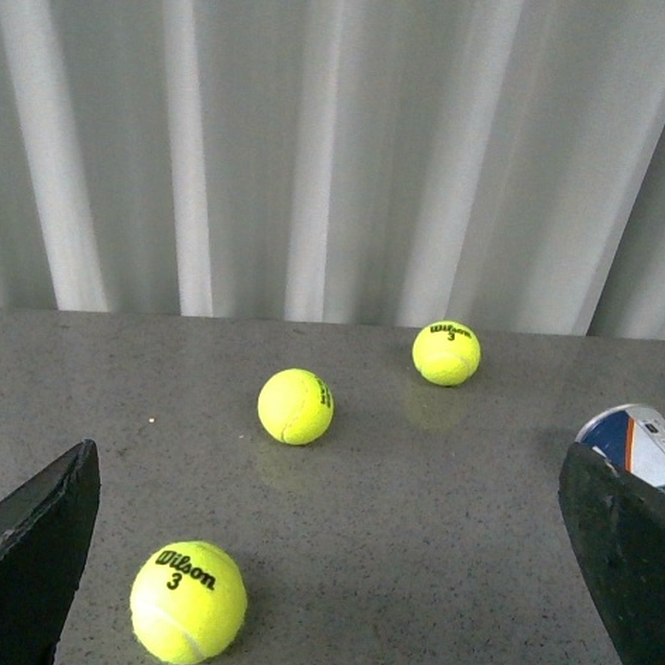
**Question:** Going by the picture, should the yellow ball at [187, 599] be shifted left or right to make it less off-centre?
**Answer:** right

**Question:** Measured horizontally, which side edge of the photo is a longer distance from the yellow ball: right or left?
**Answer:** right

